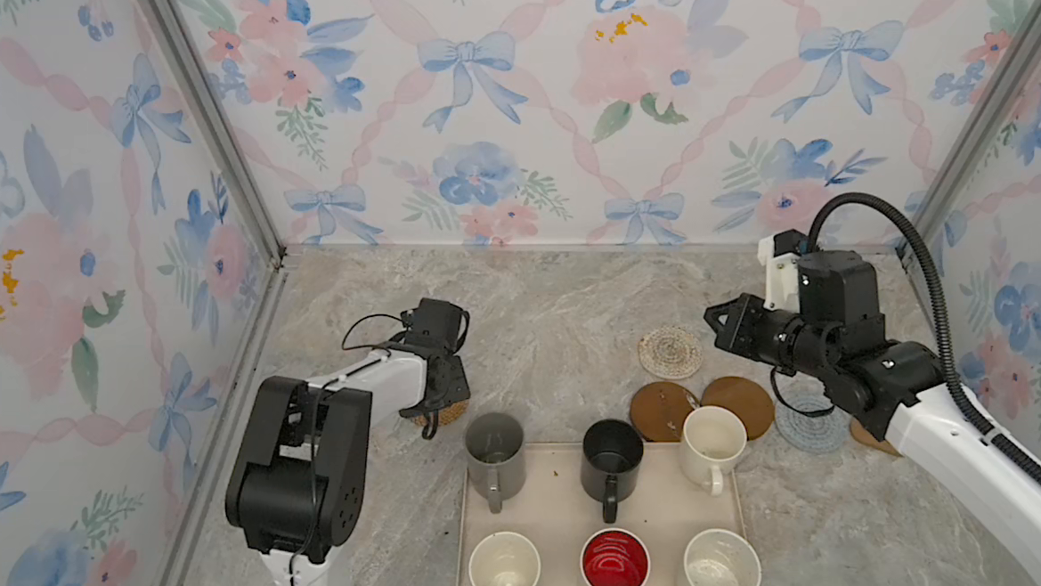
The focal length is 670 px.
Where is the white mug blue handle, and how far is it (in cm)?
(504, 569), 84.4 cm
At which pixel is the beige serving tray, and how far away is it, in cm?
(667, 508), 91.8 cm
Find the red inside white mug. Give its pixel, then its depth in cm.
(615, 562), 85.4 cm
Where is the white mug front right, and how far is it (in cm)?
(720, 569), 85.3 cm
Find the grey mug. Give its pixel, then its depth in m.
(494, 441), 0.883 m
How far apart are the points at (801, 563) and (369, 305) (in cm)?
78.4
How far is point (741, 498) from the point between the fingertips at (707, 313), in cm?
28.7
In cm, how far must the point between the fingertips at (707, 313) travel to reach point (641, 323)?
32.5
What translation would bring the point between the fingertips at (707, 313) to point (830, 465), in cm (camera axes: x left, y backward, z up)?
-21.2, -15.1, -21.8
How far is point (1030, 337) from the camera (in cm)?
95.9
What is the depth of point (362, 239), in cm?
125.0
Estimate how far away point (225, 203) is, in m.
1.112
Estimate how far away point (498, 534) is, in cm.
78.5
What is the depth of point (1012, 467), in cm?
48.5
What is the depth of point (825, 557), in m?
0.880
